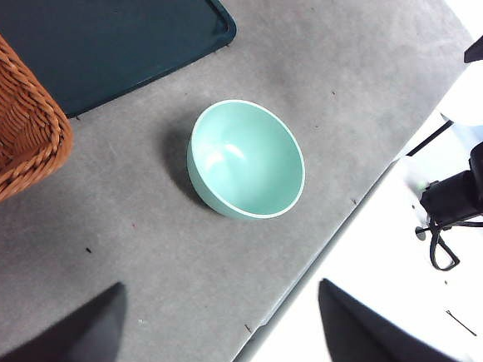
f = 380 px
Between the bowl near (245,160) and the brown wicker basket near (11,132), the end effector is closest to the brown wicker basket.
